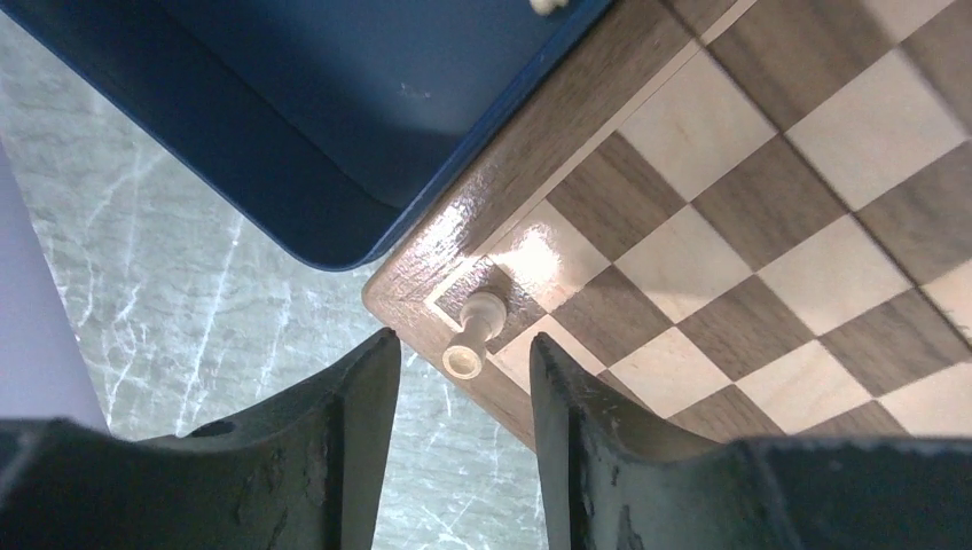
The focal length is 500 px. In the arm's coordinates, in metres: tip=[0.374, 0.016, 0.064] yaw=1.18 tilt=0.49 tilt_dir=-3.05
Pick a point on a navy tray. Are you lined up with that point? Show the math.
Navy tray: pixel (343, 92)
Going straight down, the gripper lands at: (474, 316)
Offset right in the image ~ -0.060 m
Offset up in the image ~ 0.063 m
Image right, in the arm's axes = (cos(yaw), sin(yaw)) = (cos(1.18), sin(1.18)) = (0.381, 0.925)
Image up, in the arm's axes = (-sin(yaw), cos(yaw)) = (-0.925, 0.381)
Move = offset right * image right + offset up * image up = -0.060 * (0.381, 0.925) + 0.063 * (-0.925, 0.381) = (-0.081, -0.031) m
New position = tip + move = (0.374, 0.016) + (-0.081, -0.031) = (0.293, -0.015) m
Length of the move = sqrt((-0.081)**2 + (-0.031)**2) = 0.087 m
Lined up (within 0.02 m)? 0.087 >= 0.02, so no
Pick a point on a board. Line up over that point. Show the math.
Board: pixel (734, 218)
Going straight down, the gripper lands at: (474, 316)
Offset right in the image ~ 0.073 m
Offset up in the image ~ 0.035 m
Image right, in the arm's axes = (cos(yaw), sin(yaw)) = (cos(1.18), sin(1.18)) = (0.381, 0.925)
Image up, in the arm's axes = (-sin(yaw), cos(yaw)) = (-0.925, 0.381)
Move = offset right * image right + offset up * image up = 0.073 * (0.381, 0.925) + 0.035 * (-0.925, 0.381) = (-0.005, 0.081) m
New position = tip + move = (0.374, 0.016) + (-0.005, 0.081) = (0.369, 0.097) m
Length of the move = sqrt((-0.005)**2 + 0.081**2) = 0.081 m
Lined up before the move (within 0.02 m)? 0.081 >= 0.02, so no
